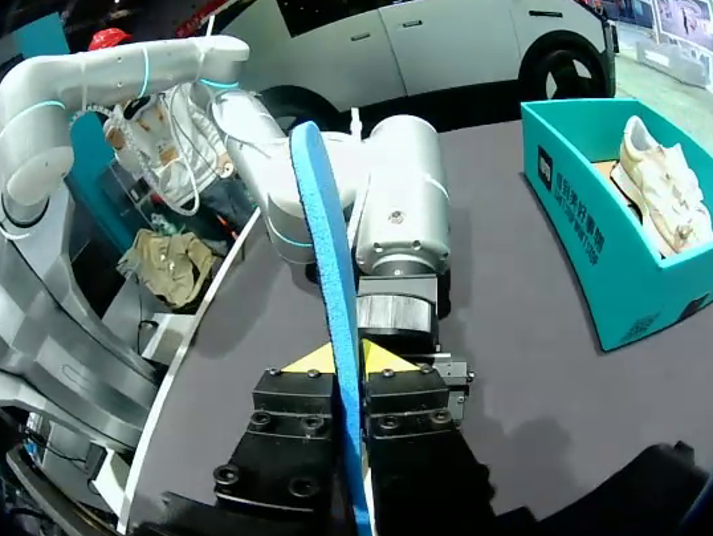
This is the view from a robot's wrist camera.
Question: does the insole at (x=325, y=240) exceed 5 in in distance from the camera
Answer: nope

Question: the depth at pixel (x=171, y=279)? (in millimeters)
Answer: about 1550 mm

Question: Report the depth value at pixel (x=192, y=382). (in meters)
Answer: about 0.38 m

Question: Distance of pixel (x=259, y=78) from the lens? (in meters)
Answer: about 2.04 m

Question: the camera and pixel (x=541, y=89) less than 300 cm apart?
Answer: yep

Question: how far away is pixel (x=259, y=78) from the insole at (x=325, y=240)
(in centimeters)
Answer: about 273 cm

